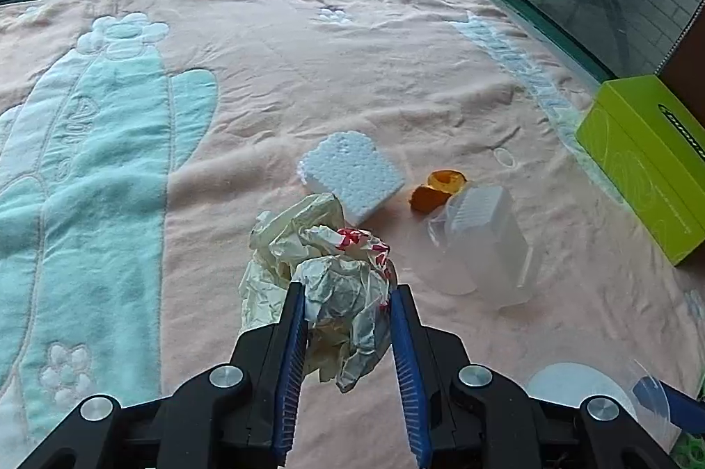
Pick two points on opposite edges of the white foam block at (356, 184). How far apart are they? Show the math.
Real size ≈ 6.4 cm
Edges: (320, 141), (377, 208)
Size in pixels = √((377 - 320)² + (208 - 141)²) = 88 px
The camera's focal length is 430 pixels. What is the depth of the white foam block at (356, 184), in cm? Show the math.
Distance = focal length × real size / size in pixels = 430 × 6.4 / 88 = 31.3 cm
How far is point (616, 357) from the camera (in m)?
0.275
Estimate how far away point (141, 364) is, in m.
0.204
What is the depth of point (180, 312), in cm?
23.0
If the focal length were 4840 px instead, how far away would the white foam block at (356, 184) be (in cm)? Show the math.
Distance = focal length × real size / size in pixels = 4840 × 6.4 / 88 = 352.0 cm
